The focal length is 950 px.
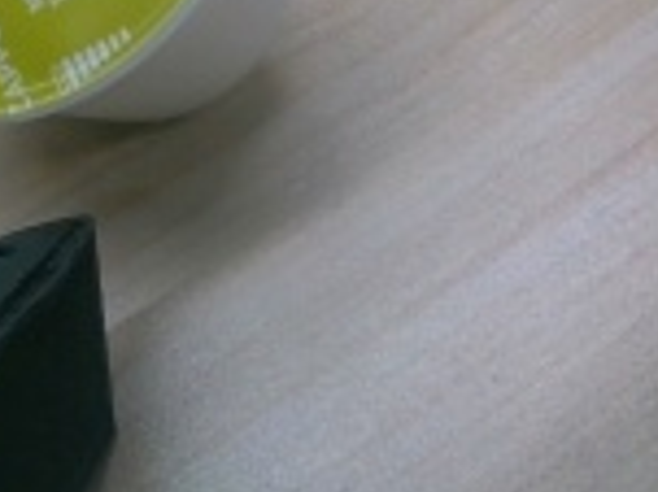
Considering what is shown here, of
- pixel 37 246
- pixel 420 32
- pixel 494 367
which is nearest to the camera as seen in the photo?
pixel 37 246

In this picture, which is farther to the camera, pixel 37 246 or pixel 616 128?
pixel 616 128

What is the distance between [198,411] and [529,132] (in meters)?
0.055

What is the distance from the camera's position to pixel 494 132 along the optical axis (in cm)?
12.4

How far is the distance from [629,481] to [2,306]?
0.223 ft

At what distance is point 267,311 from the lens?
0.114 meters

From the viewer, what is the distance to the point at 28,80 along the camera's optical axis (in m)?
0.096

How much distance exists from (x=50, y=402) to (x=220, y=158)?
0.163ft

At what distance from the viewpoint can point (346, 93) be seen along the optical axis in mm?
127

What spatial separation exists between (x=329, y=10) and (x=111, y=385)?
0.199 ft

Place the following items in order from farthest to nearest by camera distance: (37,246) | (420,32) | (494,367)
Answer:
(420,32) → (494,367) → (37,246)

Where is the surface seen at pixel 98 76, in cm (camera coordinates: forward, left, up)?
(9.4, 2.3, 1.7)

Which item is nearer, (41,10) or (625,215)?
(41,10)

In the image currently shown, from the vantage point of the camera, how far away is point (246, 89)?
128 mm

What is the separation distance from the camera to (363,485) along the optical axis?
104mm

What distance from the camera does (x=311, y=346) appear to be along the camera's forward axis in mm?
111

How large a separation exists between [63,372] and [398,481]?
0.130 feet

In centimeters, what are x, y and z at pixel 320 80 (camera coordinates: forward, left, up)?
(12.8, 0.1, 2.3)

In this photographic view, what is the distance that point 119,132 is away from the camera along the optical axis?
126 mm

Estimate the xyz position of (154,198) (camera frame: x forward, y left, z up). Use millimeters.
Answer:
(121, 22, 6)

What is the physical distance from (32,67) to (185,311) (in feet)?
0.111

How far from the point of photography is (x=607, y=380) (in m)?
0.108

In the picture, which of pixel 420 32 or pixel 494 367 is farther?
pixel 420 32
